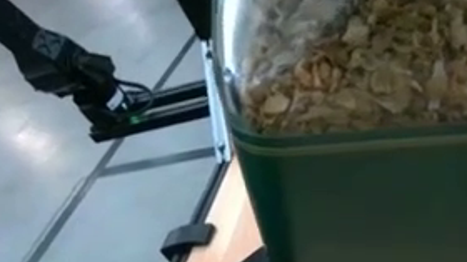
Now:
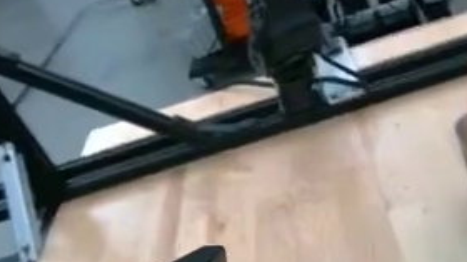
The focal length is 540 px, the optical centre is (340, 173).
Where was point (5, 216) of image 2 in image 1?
[206, 112]
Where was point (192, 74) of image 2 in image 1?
out of view
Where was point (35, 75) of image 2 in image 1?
out of view
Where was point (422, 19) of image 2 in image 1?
out of view
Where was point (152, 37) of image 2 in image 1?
out of view
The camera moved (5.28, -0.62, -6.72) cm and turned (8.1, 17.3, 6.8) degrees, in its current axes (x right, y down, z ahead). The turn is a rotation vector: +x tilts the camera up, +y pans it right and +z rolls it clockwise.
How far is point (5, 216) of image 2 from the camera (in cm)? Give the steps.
Same point in image 1: (206, 112)
Lens distortion: small
With the camera's turn undone = (206, 112) rotated by (-8.1, -17.3, -6.8) degrees = (11, 215)
Shift in x = 11 - 5 = 6 px, too small to triangulate
Depth ≈ 73.8 cm
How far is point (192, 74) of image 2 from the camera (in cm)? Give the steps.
Same point in image 1: out of view, so can't triangulate
Depth ≈ 277.4 cm
